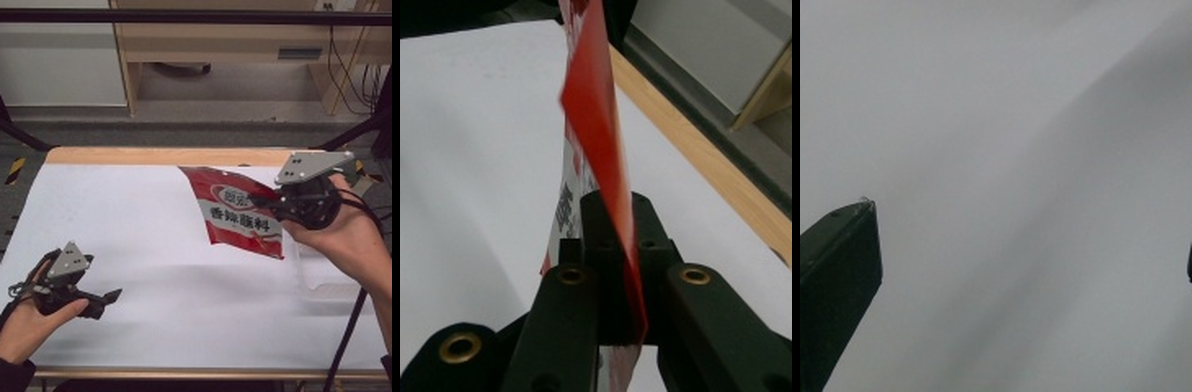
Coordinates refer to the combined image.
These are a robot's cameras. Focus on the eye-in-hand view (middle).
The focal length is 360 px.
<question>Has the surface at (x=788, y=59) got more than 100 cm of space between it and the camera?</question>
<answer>yes</answer>
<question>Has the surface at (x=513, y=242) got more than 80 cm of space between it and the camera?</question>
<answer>no</answer>
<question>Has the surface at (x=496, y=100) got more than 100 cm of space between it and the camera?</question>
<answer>no</answer>
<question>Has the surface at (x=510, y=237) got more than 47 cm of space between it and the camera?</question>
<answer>no</answer>
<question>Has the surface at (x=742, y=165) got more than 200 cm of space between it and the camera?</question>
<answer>no</answer>
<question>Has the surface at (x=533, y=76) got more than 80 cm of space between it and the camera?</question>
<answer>no</answer>
